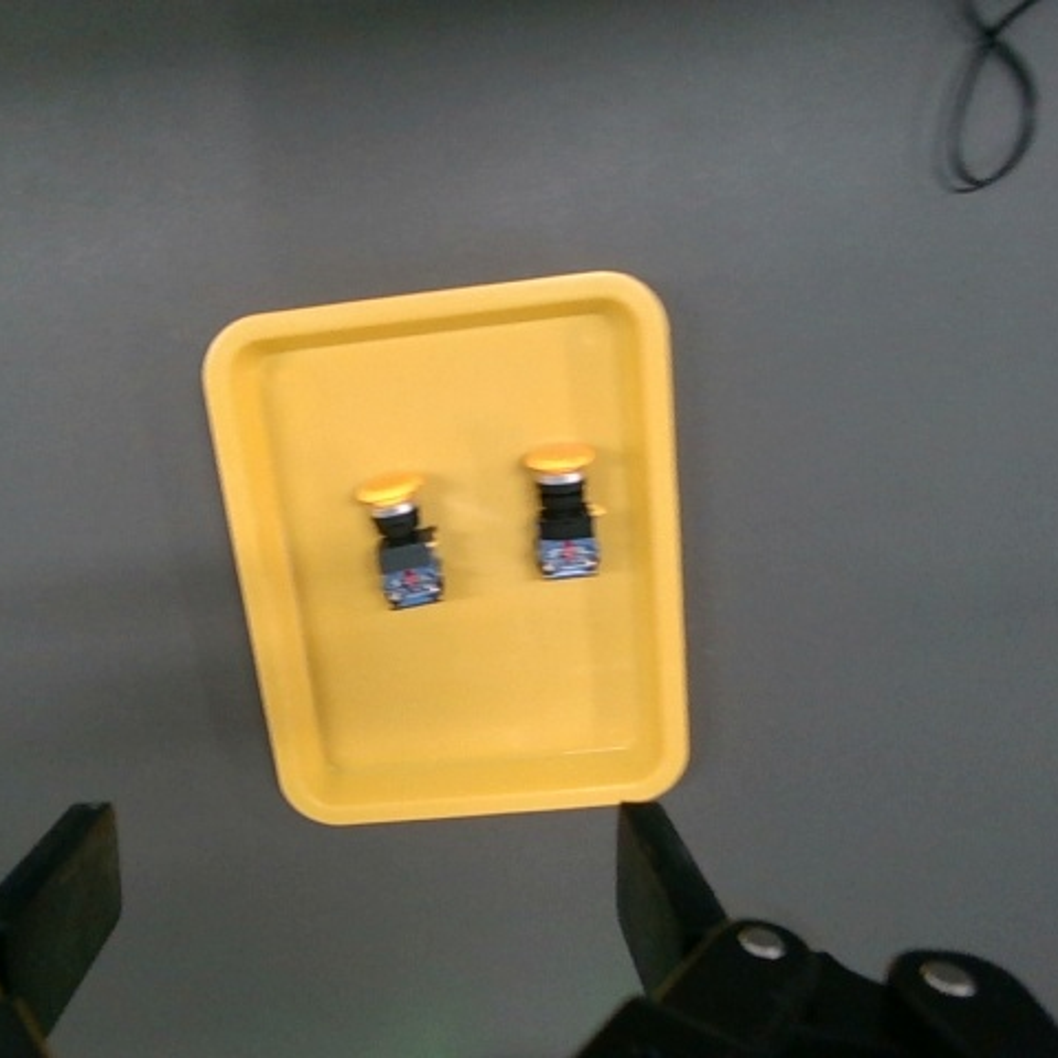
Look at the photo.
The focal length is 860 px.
How broad is the yellow tray? [cm] Answer in JSON.
=> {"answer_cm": 26.6}
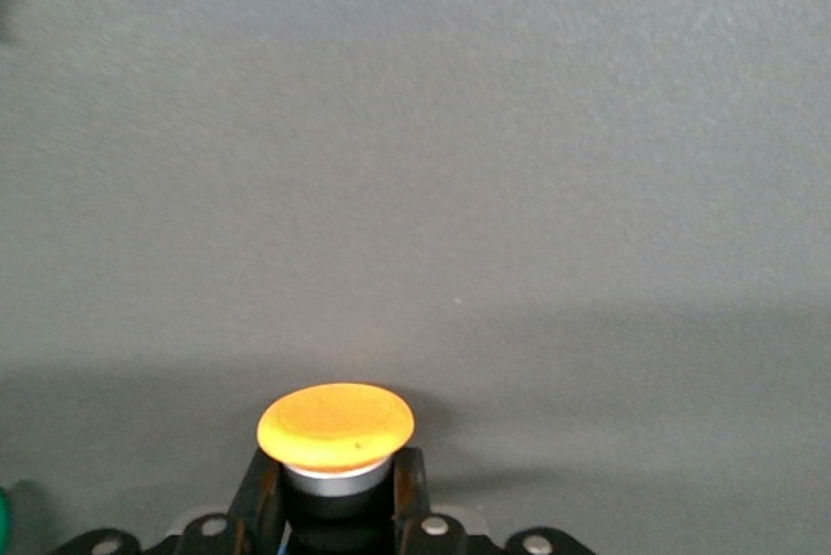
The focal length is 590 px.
How broad is the yellow button? [cm] Answer in JSON.
=> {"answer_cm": 3.9}
